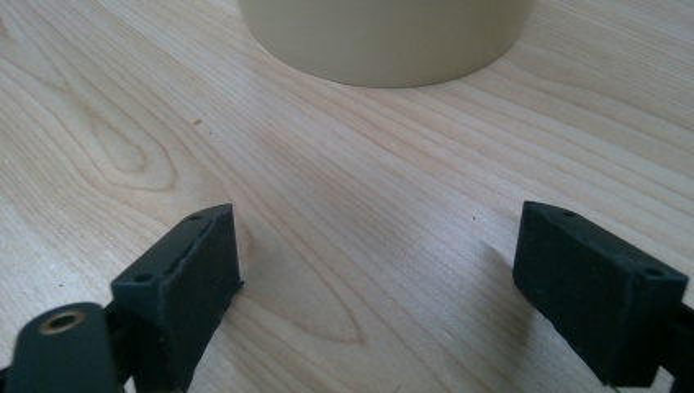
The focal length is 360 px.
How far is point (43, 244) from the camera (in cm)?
10.6
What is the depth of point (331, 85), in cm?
13.8
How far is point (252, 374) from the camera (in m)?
0.09
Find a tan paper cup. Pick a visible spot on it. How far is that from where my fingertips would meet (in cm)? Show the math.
Where the fingertips would meet: pixel (374, 217), depth ≈ 11.2 cm
Tan paper cup: pixel (365, 43), depth ≈ 12.1 cm
Forward = object depth - fingertip depth = 12.1 - 11.2 = 0.9 cm
Right of the fingertips ≈ -0.2 cm
Down from the fingertips ≈ -5.9 cm
Total distance = sqrt(forward^2 + right^2 + down^2) = sqrt(0.9^2 + (-0.2)^2 + (-5.9)^2) = 6.0 cm
